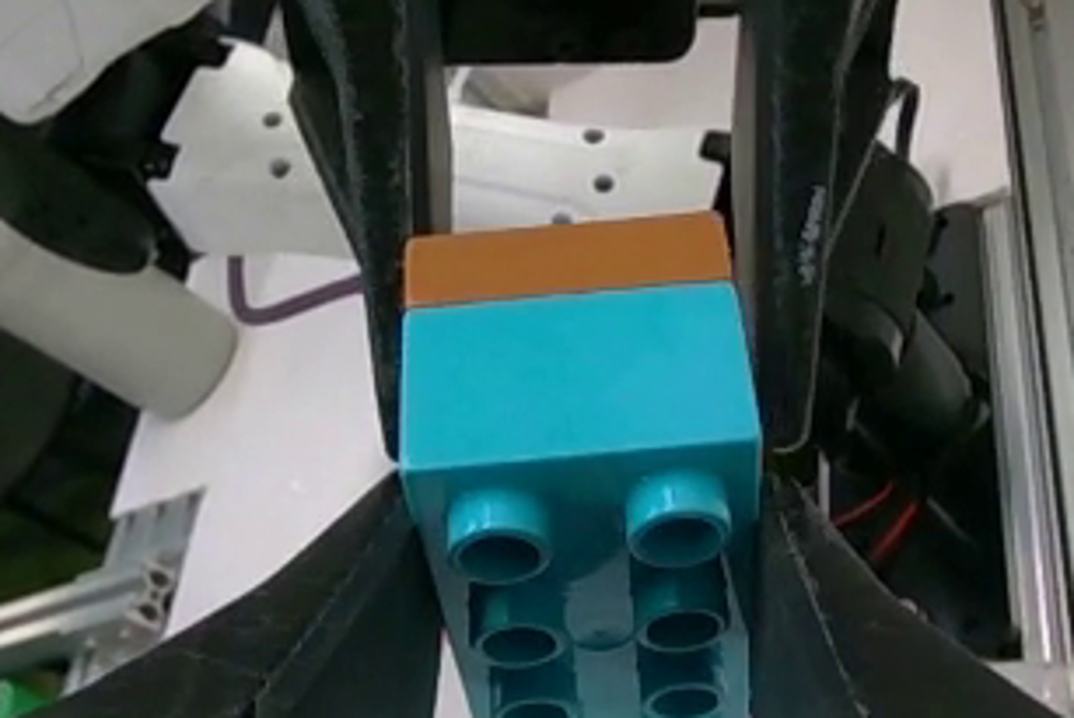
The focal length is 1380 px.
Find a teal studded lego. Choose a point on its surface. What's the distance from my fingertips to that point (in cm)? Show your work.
Where the fingertips would meet: pixel (595, 503), depth ≈ 14.9 cm
Teal studded lego: pixel (575, 369), depth ≈ 12.4 cm
Ahead = object depth − fingertip depth = 12.4 − 14.9 = -2.5 cm
Right of the fingertips ≈ -0.1 cm
Down from the fingertips ≈ -1.5 cm
Total distance = √(ahead² + right² + down²) = √((-2.5)² + (-0.1)² + (-1.5)²) = 2.9 cm
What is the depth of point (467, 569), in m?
0.12
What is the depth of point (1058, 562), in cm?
48.3
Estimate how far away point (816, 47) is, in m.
0.15
